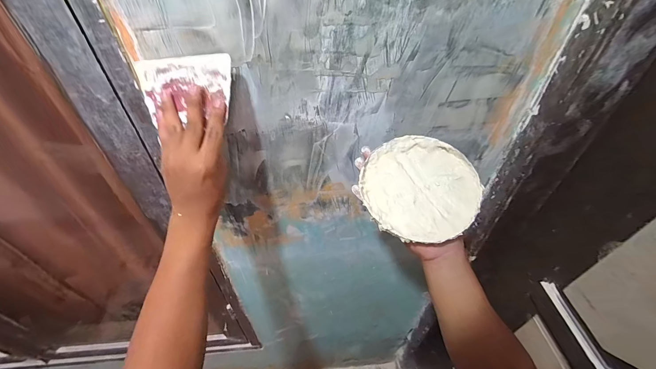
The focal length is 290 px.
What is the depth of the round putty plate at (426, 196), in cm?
37.7
